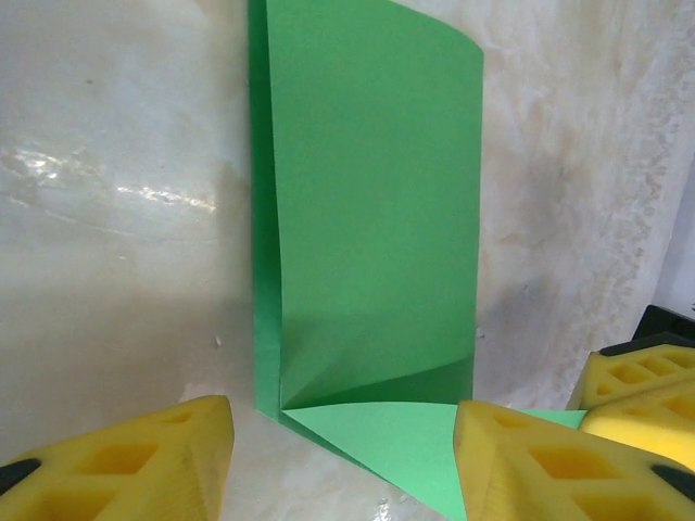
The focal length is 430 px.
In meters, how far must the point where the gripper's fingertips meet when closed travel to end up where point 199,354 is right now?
0.036

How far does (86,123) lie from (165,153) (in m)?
0.014

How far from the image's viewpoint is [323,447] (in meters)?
0.137

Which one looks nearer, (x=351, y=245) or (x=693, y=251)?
(x=351, y=245)

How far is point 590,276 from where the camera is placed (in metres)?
0.316

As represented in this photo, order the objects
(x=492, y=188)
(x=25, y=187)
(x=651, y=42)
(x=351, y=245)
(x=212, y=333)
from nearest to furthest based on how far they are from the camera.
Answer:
1. (x=25, y=187)
2. (x=212, y=333)
3. (x=351, y=245)
4. (x=492, y=188)
5. (x=651, y=42)

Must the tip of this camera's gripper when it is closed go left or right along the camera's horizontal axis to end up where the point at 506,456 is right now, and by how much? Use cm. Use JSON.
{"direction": "right", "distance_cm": 2.6}

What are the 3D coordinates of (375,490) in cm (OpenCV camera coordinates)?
(1.4, 8.9, 16.8)

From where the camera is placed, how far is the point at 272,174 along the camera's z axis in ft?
0.329

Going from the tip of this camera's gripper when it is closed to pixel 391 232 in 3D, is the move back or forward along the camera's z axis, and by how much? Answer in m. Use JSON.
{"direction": "forward", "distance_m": 0.039}

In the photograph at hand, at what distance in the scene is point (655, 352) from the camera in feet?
0.507

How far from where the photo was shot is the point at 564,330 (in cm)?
30.1

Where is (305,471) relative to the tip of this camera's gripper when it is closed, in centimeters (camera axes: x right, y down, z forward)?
(-1.2, 3.2, 4.1)

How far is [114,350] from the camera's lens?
0.085 meters

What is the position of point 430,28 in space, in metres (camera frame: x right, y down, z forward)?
(0.027, -0.070, 0.127)

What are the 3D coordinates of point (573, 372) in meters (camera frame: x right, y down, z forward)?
(0.192, 0.089, 0.347)

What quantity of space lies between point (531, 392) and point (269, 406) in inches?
8.78

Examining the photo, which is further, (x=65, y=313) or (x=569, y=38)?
(x=569, y=38)

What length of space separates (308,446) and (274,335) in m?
0.046

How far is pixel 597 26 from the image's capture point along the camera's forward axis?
8.72 inches

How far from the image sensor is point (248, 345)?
0.108m

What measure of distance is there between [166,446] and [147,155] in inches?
2.08

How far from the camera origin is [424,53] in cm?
12.6

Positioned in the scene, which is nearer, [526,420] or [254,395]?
[526,420]

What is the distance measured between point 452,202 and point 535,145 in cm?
7.8

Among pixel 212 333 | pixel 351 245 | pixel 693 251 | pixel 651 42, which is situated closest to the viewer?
pixel 212 333

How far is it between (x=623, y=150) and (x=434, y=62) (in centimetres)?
25.2
